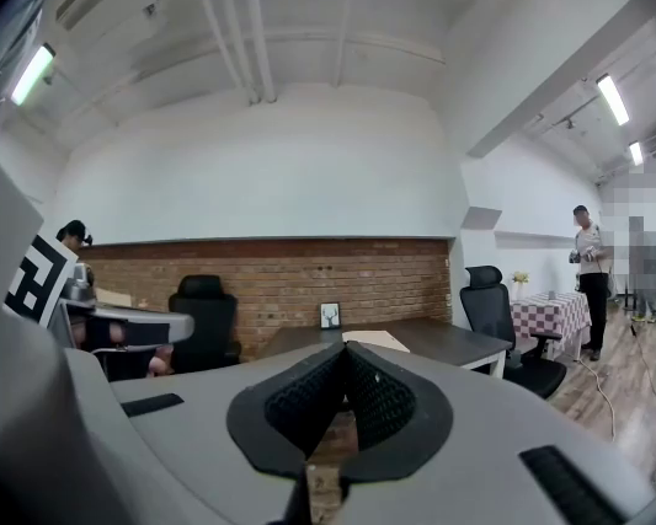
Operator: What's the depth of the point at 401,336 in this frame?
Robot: About 0.99 m.
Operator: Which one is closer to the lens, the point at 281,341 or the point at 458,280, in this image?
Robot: The point at 281,341, I think.
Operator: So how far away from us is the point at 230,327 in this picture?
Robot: That's 1.24 m.
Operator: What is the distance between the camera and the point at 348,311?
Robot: Close to 1.37 m.
